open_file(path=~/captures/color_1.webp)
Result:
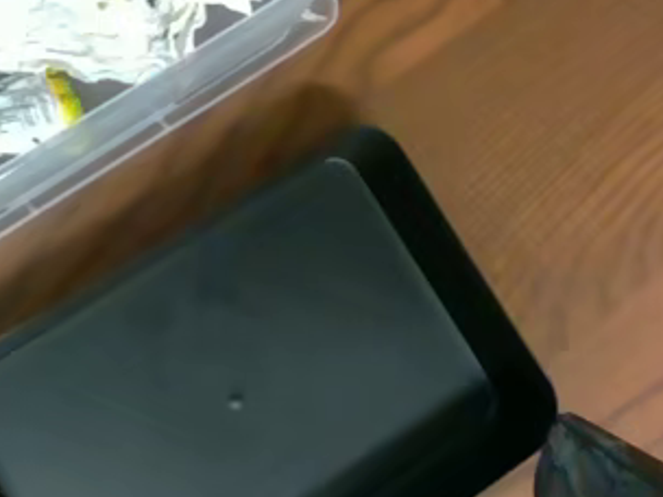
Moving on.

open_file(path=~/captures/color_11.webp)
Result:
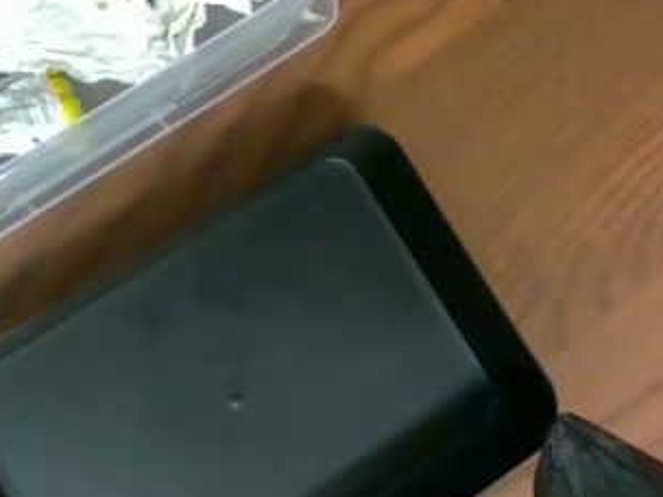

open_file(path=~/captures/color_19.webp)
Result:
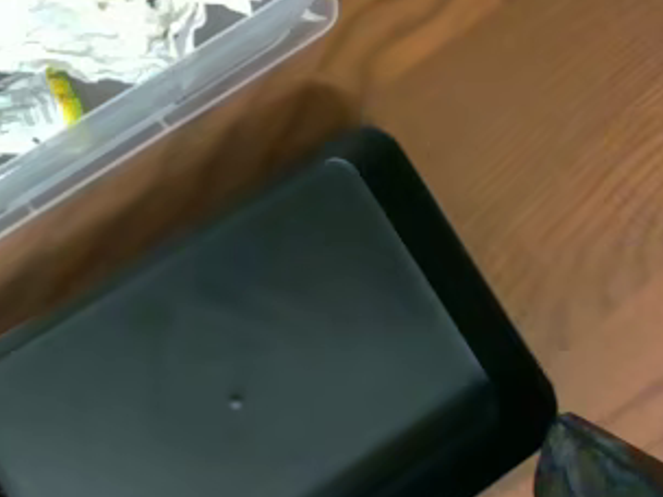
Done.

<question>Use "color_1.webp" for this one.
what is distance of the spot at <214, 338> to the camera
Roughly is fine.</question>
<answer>The spot at <214, 338> sits about 15 inches away.</answer>
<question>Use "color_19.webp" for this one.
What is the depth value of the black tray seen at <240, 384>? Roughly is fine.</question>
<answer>It's about 15 inches away.</answer>
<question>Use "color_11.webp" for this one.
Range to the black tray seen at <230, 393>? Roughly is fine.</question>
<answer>Depth: 15 inches.</answer>
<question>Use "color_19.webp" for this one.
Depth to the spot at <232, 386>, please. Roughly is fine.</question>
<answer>It's 15 inches away.</answer>
